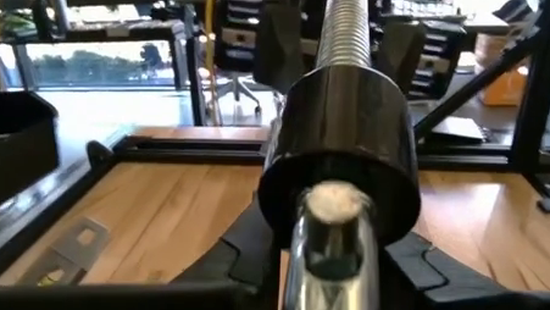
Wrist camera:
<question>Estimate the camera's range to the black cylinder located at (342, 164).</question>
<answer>2.9 inches</answer>
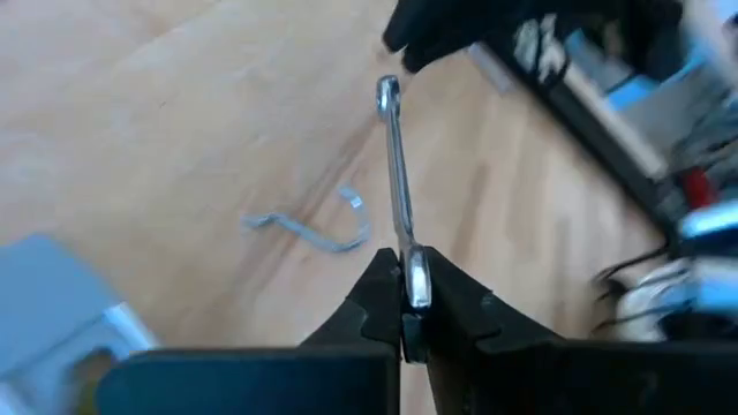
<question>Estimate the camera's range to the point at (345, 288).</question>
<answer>8.1 inches</answer>
